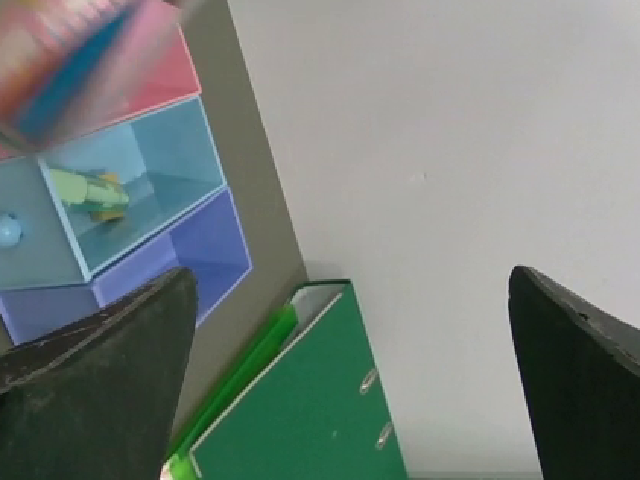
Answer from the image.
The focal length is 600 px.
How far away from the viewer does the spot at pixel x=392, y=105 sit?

Approx. 637mm.

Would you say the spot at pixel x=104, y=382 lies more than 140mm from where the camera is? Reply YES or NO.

NO.

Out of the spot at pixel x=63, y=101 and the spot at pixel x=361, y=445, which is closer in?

The spot at pixel x=63, y=101.

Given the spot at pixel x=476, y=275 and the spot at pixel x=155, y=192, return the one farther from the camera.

The spot at pixel x=476, y=275.

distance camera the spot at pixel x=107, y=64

Approx. 189mm.

